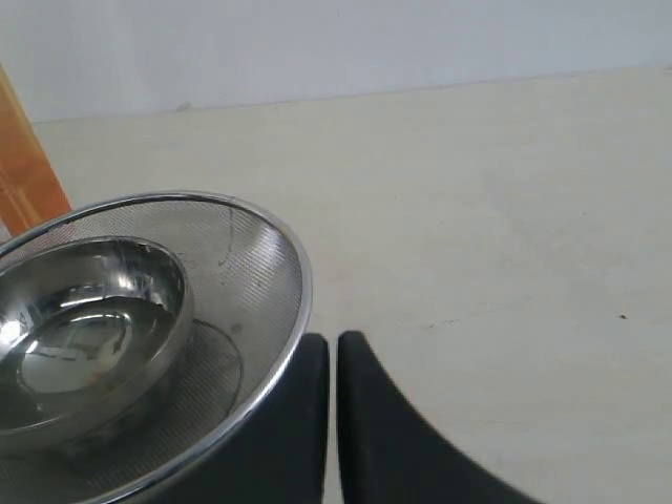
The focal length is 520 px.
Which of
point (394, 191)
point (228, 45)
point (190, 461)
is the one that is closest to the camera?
point (190, 461)

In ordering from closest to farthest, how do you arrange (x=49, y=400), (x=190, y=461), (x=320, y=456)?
(x=320, y=456) < (x=190, y=461) < (x=49, y=400)

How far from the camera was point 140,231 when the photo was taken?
15.58 inches

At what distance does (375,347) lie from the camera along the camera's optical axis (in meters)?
0.358

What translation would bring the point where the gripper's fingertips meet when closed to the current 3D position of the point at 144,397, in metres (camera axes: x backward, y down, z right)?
(-0.176, 0.063, -0.107)

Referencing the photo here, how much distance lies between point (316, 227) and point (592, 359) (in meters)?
0.248

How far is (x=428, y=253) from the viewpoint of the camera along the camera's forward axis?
1.423ft

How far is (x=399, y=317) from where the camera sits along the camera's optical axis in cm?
37.8

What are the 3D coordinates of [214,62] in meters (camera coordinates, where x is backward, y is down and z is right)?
(-0.690, -0.223, -0.159)

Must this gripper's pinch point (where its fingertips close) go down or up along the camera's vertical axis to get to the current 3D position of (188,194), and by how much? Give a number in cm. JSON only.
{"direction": "up", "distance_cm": 5.9}

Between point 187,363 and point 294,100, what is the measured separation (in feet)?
1.525

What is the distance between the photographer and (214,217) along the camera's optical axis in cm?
39.2

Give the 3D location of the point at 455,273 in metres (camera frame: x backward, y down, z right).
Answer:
(-0.411, 0.034, 0.096)

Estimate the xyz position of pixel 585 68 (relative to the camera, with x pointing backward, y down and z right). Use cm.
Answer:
(-69.3, -21.5, 33.3)

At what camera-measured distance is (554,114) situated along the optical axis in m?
0.621

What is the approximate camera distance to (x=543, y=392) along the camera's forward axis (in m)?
0.318

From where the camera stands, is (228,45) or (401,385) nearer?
(401,385)

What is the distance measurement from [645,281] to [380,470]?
0.391 metres

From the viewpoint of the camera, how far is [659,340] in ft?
1.121

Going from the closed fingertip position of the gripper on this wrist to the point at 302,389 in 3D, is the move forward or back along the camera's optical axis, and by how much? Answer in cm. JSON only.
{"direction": "back", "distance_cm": 3.1}

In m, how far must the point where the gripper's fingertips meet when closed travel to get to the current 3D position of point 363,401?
0.035

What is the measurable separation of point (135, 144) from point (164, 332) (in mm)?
371

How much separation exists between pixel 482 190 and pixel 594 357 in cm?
20.8

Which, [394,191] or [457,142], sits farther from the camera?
[457,142]

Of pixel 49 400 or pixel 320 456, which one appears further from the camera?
pixel 49 400

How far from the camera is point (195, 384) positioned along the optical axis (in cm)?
33.6
